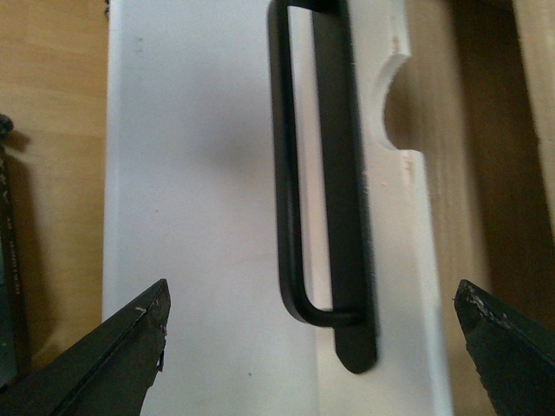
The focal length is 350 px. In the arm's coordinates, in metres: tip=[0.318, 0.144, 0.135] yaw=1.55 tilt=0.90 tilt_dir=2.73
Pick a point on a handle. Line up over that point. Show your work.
Handle: at (351, 318)
Spot straight below the gripper: (174, 301)
Offset right in the picture ≈ 0.041 m
Offset up in the picture ≈ -0.008 m
Picture right, in the arm's axes = (cos(yaw), sin(yaw)) = (cos(1.55), sin(1.55)) = (0.021, 1.000)
Picture up, in the arm's axes = (-sin(yaw), cos(yaw)) = (-1.000, 0.021)
Move = offset right × picture right + offset up × picture up = 0.041 × (0.021, 1.000) + (-0.008) × (-1.000, 0.021) = (0.009, 0.041) m
Target = tip + move = (0.318, 0.144) + (0.009, 0.041) = (0.327, 0.185) m
Length of the move = √(0.009² + 0.041²) = 0.042 m
Lined up before the move (within 0.02 m)? 0.042 ≥ 0.02, so no
